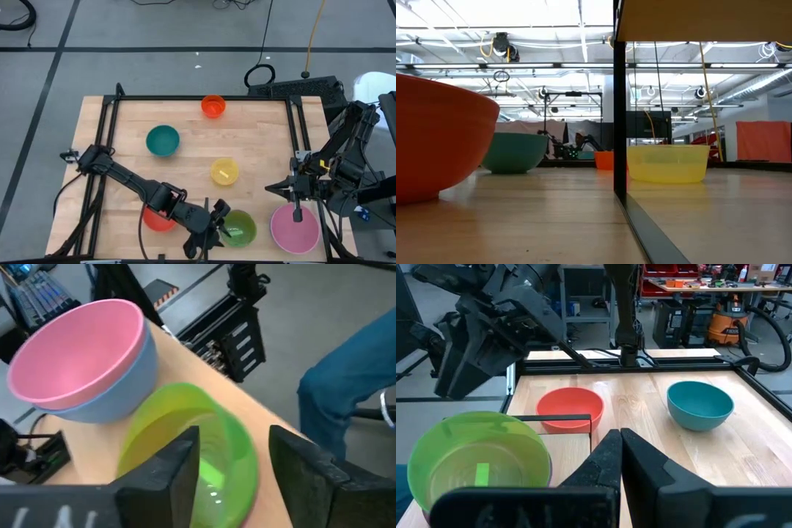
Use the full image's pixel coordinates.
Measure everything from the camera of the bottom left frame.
> Robot, how far forward along the approach axis is the blue bowl at (x=118, y=388) from your fingertips?
around 12.3 cm
> How much left-right adjustment before the fingers are lined up with the blue bowl at (x=118, y=388)?
left: 10.4 cm
